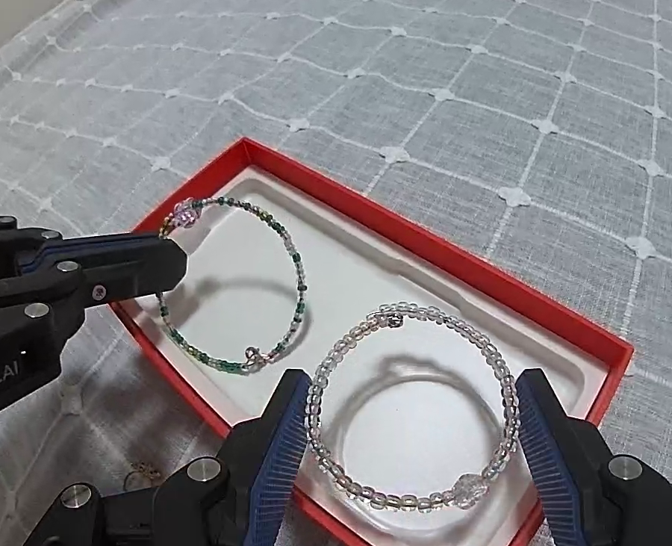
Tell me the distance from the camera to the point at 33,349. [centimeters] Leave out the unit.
9.5

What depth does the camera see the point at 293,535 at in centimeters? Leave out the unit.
15.2

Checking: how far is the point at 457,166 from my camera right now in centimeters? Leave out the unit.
24.3

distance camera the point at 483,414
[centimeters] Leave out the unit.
13.4

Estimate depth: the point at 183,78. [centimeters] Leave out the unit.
36.1

